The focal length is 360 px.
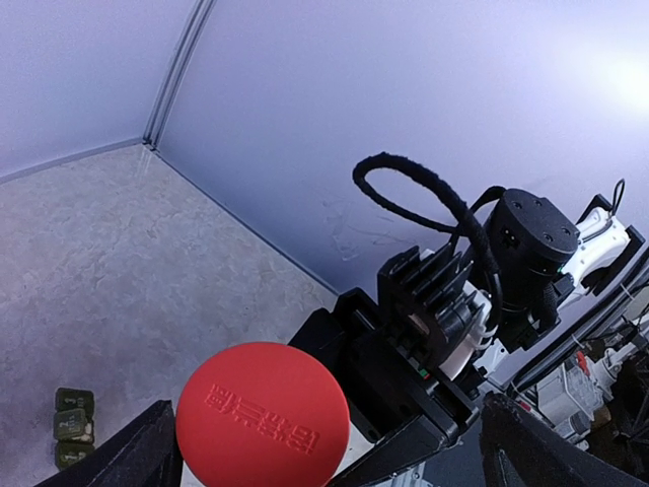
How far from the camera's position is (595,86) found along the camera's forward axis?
44.2 cm

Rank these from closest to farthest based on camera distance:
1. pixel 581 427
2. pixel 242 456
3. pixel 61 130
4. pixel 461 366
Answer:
1. pixel 242 456
2. pixel 461 366
3. pixel 61 130
4. pixel 581 427

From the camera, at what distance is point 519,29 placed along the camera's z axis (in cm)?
45.7

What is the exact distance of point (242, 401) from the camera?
9.2 centimetres

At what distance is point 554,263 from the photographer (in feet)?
0.560

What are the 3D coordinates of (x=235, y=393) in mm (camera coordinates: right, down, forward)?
(-25, 42, 93)

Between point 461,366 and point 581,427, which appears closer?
point 461,366

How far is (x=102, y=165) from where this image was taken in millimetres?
583

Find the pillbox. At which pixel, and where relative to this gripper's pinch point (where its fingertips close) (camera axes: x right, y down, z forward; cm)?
(73, 426), offset (-23.0, 11.5, 14.5)

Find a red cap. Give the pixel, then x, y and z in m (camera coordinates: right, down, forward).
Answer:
(264, 416), at (-0.017, 0.047, 0.089)

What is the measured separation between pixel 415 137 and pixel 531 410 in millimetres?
679

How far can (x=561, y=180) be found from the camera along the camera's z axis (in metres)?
0.526

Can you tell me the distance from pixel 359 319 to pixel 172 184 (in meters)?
0.593

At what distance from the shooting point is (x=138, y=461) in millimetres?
70

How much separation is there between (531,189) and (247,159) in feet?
1.824

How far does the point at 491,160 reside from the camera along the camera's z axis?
56.2cm

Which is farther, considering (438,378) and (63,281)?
(63,281)

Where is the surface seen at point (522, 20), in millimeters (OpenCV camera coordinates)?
(325, -368, 448)

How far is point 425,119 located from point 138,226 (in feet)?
1.683
